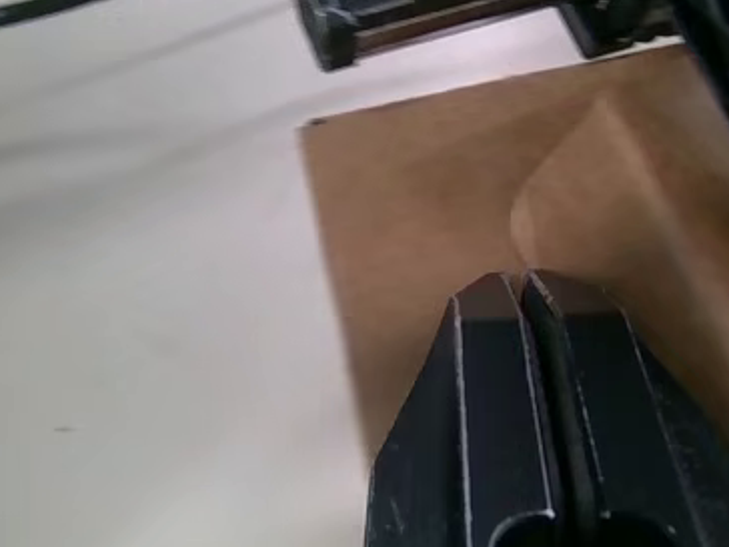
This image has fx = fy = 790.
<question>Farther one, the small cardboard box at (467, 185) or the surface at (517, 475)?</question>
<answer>The small cardboard box at (467, 185).</answer>
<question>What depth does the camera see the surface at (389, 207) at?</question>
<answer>0.11 m.</answer>
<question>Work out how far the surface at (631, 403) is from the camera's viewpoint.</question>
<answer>0.07 m.</answer>
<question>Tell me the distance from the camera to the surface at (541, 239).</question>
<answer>0.11 m.</answer>
